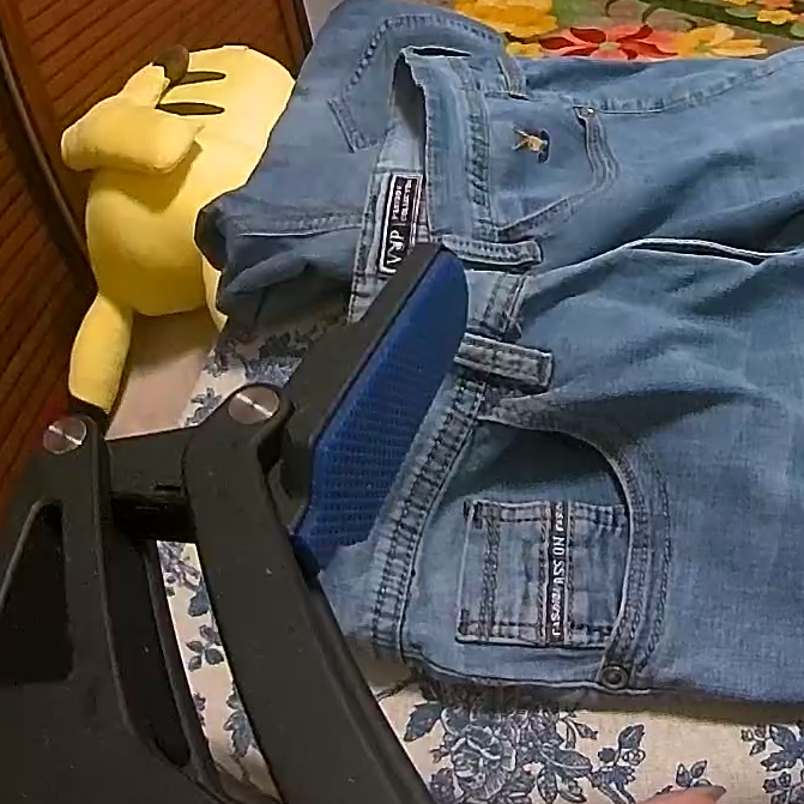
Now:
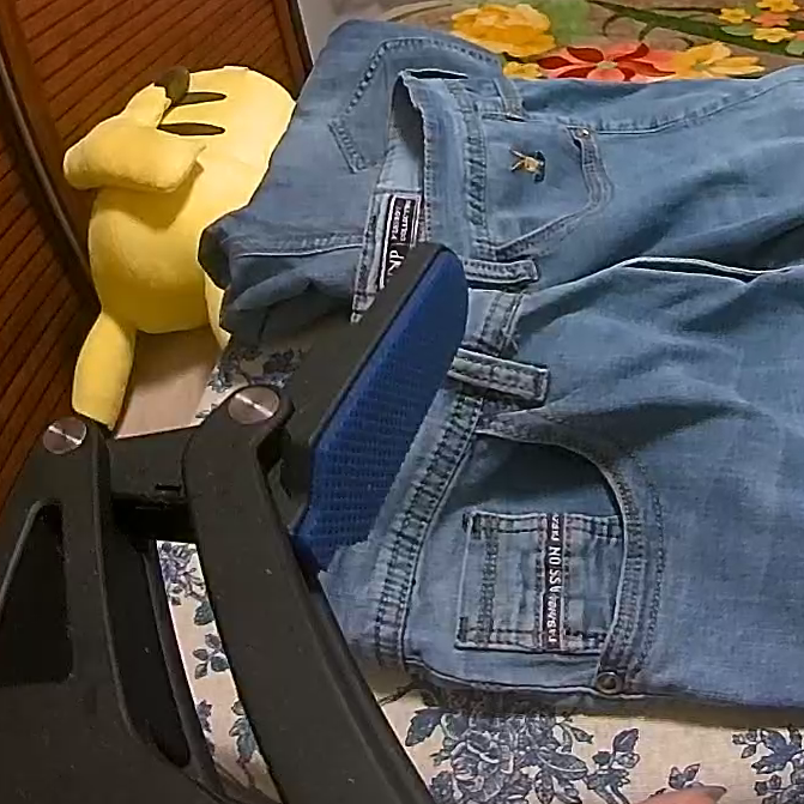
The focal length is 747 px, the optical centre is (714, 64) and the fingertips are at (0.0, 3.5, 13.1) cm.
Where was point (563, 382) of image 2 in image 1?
[568, 367]
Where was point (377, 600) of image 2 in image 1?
[375, 591]
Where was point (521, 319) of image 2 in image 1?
[525, 301]
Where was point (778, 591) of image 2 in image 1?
[787, 582]
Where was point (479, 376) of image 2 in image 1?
[482, 361]
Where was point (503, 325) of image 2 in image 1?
[506, 307]
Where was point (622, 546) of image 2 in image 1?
[627, 536]
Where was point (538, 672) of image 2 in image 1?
[541, 667]
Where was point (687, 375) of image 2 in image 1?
[694, 360]
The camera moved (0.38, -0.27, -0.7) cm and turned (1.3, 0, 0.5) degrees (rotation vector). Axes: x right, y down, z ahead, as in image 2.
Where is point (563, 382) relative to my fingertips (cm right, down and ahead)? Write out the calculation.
Same point in image 1: (568, 367)
Lens distortion: too large to triangulate
Estimated depth ~ 24.5 cm
Right of the camera ~ -5.4 cm
Down from the camera ~ 11.3 cm
Offset = (right, down, depth) - fingertips = (-5.4, 11.3, 24.5) - (0.0, 3.5, 13.1) = (-5.4, 7.8, 11.4) cm
Between the fingers? no
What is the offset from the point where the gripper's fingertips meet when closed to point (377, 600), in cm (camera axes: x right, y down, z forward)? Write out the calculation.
Same point in image 1: (375, 591)
Lens distortion: too large to triangulate
Estimated depth ~ 17.5 cm
Right of the camera ~ -10.8 cm
Down from the camera ~ 17.2 cm
Offset = (right, down, depth) - fingertips = (-10.8, 17.2, 17.5) - (0.0, 3.5, 13.1) = (-10.8, 13.7, 4.4) cm
Between the fingers? no
